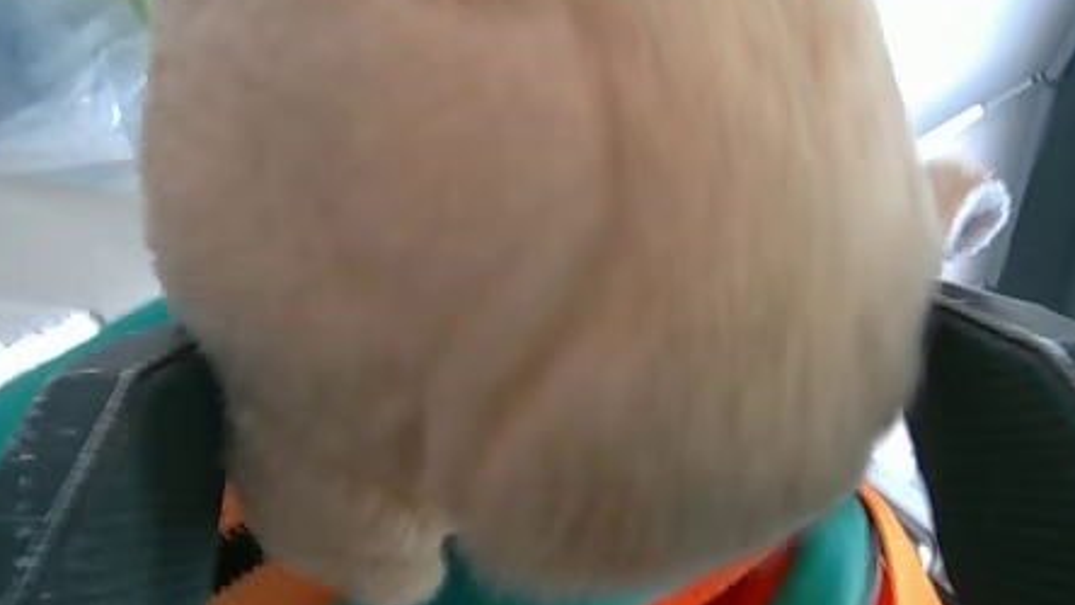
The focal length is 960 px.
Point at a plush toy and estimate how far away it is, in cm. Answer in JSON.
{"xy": [526, 177], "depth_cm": 6.8}
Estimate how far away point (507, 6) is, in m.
0.070
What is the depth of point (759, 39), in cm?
7.0
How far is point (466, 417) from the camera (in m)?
0.074
